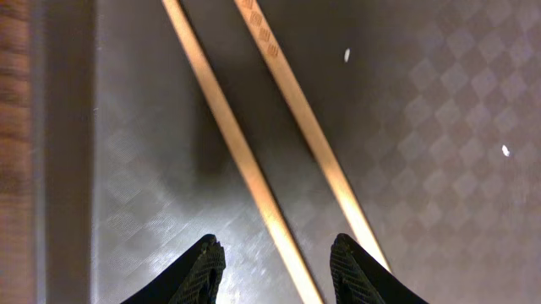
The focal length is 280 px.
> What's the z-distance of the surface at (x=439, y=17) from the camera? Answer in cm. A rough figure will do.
13
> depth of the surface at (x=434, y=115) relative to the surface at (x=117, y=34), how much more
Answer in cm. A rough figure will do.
3
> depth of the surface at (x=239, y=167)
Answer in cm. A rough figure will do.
12
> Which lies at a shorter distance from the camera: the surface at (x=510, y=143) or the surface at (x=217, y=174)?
surface at (x=217, y=174)
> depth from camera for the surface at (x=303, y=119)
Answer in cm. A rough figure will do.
12
